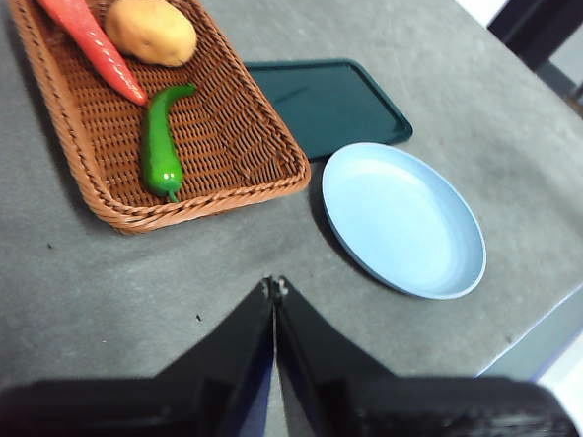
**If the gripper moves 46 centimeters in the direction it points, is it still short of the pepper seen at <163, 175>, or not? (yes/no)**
no

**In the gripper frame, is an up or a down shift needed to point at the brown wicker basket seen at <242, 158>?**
In the gripper frame, pointing straight at the brown wicker basket seen at <242, 158> requires the gripper to move down.

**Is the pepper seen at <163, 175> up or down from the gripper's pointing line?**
In the end effector's frame, the vertical direction toward the pepper seen at <163, 175> is down.

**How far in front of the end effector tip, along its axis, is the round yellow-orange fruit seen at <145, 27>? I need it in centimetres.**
35.1 centimeters along the approach axis.

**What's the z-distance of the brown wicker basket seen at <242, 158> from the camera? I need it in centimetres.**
Its depth is about 44.1 centimeters.

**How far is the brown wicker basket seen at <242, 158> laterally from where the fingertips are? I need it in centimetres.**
My estimate is 3.2 centimeters to the left.

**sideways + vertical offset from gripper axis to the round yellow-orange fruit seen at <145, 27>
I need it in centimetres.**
12.5 centimeters to the left and 7.7 centimeters up to line up with the round yellow-orange fruit seen at <145, 27>.

